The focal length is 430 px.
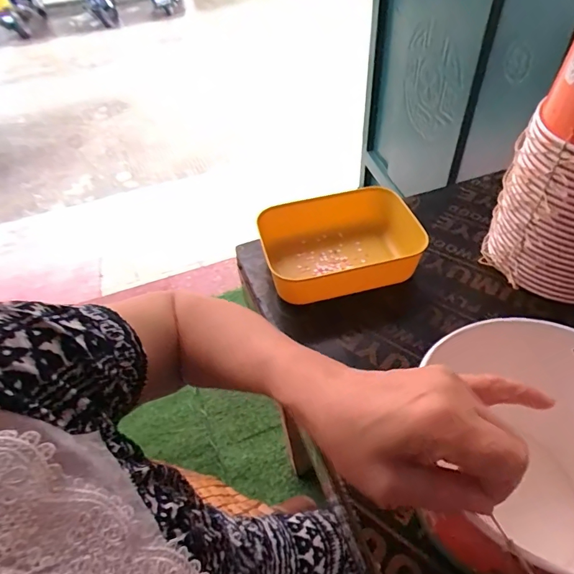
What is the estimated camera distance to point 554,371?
0.321m

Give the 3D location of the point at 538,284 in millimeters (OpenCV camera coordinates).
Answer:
(288, -2, 490)

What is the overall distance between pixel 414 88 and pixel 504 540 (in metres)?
1.046

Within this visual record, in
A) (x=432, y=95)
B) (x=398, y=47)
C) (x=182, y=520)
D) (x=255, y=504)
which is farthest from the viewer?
(x=398, y=47)

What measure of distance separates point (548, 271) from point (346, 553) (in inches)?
16.30

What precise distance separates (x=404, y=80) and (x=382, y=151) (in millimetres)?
296

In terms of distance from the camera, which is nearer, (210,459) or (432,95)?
(432,95)

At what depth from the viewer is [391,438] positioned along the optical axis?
21.1cm

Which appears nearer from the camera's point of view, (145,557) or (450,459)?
(450,459)

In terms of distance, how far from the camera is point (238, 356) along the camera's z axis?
1.035 ft

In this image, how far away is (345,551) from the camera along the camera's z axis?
533mm

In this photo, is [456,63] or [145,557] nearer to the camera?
[145,557]

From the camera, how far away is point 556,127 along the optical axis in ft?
1.344

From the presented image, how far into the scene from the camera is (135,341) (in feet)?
1.076

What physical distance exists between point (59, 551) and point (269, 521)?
0.395 m

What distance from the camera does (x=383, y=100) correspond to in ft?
4.183

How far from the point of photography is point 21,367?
0.804 ft

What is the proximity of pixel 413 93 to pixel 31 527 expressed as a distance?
1122mm

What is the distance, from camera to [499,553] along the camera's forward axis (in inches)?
10.96

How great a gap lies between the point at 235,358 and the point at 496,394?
0.175m

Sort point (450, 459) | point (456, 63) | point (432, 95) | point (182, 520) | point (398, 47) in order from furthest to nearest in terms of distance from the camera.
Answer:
point (398, 47) → point (432, 95) → point (456, 63) → point (182, 520) → point (450, 459)

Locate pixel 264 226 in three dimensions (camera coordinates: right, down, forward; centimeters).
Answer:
(-3.0, -8.0, 56.2)

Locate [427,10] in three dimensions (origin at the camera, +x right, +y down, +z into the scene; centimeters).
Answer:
(31.6, -62.1, 95.9)
